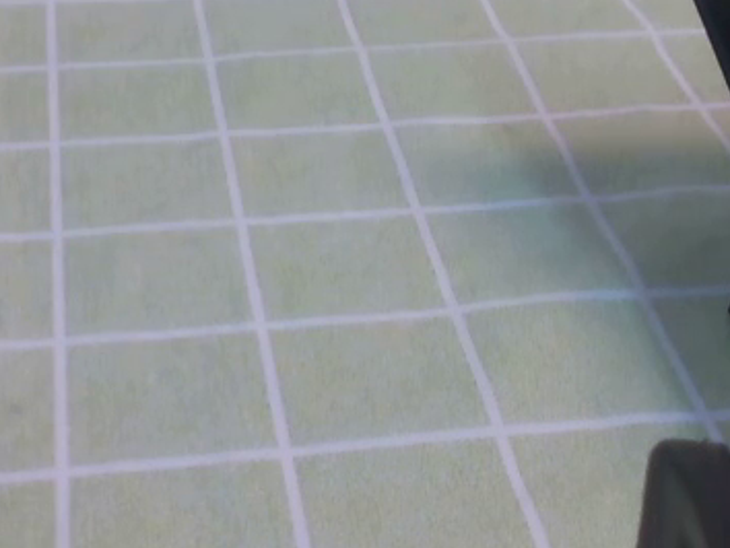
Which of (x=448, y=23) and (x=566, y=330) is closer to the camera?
(x=566, y=330)

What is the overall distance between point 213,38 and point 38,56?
5.3 cm

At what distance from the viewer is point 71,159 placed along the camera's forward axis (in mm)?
332

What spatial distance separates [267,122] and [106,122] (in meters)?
0.045

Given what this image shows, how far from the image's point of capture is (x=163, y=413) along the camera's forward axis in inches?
10.64

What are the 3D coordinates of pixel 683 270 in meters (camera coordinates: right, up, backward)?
(0.078, 0.001, -0.314)

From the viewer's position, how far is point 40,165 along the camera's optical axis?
33.0cm

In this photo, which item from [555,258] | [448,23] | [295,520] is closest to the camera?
[295,520]

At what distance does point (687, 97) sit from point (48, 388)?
0.669ft

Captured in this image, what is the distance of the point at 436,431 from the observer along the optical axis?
0.891 ft

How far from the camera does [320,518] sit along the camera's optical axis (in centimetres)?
25.3

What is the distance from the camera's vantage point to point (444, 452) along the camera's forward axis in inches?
10.53

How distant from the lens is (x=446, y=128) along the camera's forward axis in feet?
1.157

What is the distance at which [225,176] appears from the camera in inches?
13.03

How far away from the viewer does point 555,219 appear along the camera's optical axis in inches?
12.84

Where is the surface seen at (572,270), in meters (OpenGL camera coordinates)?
(0.051, 0.001, -0.312)

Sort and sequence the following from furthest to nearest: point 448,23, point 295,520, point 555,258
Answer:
point 448,23 > point 555,258 > point 295,520

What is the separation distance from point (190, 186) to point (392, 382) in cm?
8.5

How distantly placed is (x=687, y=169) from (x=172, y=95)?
14.5cm

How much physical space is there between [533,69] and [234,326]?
0.139 m

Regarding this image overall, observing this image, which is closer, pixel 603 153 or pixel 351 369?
pixel 351 369

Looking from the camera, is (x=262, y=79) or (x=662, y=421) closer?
(x=662, y=421)

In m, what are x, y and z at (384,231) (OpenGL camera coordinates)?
(0.005, 0.011, -0.319)
